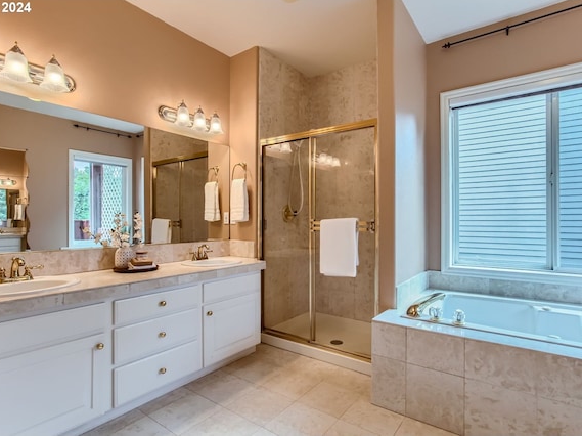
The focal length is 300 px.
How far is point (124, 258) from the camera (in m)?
2.07
